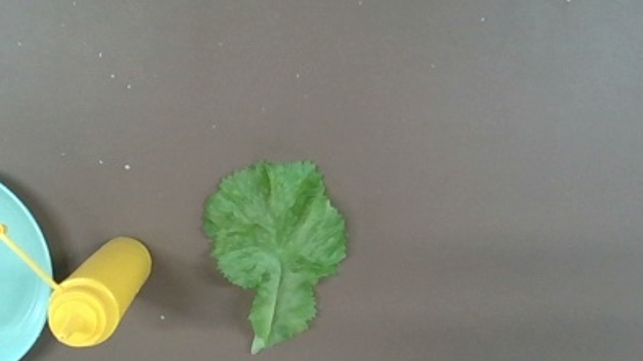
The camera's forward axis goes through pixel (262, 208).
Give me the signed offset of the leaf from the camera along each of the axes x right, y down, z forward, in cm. (1.1, 1.5, 53.8)
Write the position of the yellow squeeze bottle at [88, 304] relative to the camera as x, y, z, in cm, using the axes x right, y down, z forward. (-11.1, 6.1, 40.4)
